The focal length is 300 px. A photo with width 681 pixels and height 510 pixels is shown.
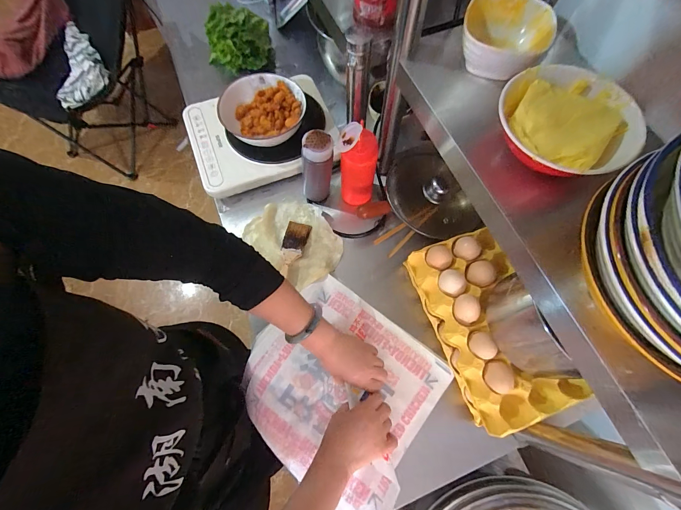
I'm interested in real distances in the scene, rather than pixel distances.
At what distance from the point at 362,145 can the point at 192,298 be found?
1.00 meters

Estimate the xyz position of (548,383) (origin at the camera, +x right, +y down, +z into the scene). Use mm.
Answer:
(310, 193, 451)

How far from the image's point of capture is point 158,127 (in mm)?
1529

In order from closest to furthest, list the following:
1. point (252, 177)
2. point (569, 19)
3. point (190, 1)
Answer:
point (569, 19) < point (252, 177) < point (190, 1)

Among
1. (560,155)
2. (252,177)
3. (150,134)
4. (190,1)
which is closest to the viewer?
(560,155)

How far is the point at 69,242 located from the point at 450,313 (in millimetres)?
684

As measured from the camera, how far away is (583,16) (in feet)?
1.37

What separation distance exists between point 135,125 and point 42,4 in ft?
1.67

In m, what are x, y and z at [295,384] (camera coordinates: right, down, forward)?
(-0.074, 0.216, 0.502)

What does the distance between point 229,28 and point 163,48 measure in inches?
48.56

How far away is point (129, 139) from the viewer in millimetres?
1540

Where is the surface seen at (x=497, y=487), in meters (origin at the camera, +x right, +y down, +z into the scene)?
(0.264, 0.392, 0.509)

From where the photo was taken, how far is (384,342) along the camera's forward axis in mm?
529

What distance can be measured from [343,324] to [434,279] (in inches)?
6.80

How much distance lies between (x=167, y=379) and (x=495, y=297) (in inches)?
17.42

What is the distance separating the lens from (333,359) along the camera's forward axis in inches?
17.32

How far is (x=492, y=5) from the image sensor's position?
1.279 ft

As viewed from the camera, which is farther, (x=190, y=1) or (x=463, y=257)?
(x=190, y=1)

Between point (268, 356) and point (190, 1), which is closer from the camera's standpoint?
point (268, 356)

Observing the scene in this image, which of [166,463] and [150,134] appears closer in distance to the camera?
[166,463]

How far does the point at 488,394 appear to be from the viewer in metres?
0.44

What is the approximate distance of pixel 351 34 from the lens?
0.43 m

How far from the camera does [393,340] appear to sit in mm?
529
